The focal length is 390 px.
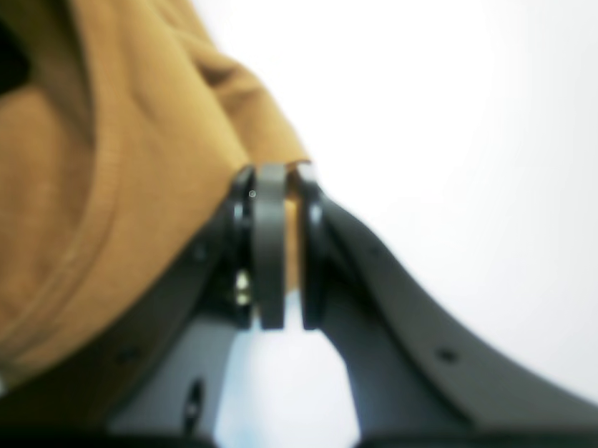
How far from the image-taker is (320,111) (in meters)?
0.22

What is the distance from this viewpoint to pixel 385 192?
0.736ft

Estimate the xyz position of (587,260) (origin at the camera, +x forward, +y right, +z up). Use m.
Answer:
(0.235, 0.168, -0.021)

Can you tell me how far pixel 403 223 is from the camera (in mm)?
225

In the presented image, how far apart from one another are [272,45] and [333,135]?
61mm

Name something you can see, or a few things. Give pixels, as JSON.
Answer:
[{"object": "T-shirt", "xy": [98, 175]}]

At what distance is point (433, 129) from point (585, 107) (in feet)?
0.29

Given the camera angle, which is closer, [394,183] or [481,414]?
[481,414]

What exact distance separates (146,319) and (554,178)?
24.4 cm

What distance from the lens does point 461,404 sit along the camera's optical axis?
0.158 ft

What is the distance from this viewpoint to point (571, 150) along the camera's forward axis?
0.757ft

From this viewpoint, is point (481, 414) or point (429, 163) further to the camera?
point (429, 163)

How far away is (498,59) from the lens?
226 millimetres

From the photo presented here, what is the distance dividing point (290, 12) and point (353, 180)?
0.10 m

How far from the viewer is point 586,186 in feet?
0.76

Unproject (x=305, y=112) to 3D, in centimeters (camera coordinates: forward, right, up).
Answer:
(21.9, 0.3, 6.3)

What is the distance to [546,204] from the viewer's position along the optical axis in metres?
0.23
